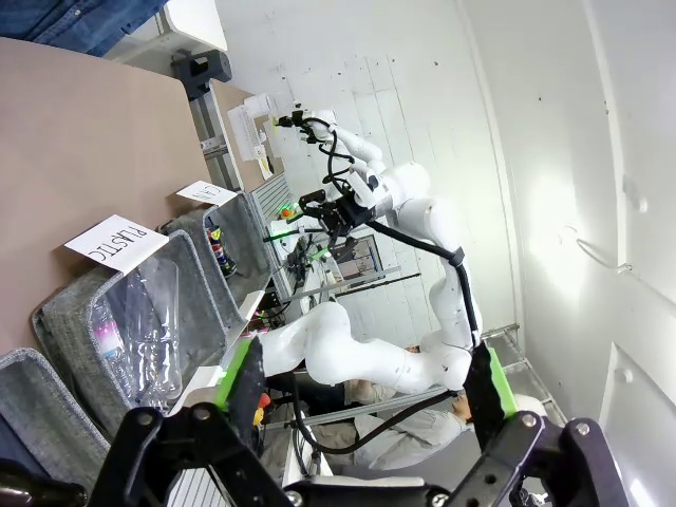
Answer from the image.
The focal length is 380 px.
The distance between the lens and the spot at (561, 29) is 1.69 m.
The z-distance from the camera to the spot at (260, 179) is 2.03 m.
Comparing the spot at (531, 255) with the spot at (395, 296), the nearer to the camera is the spot at (531, 255).
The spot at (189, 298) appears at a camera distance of 0.61 m.
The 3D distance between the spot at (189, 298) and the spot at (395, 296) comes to 3.31 m.
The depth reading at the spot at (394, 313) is 3.86 m.
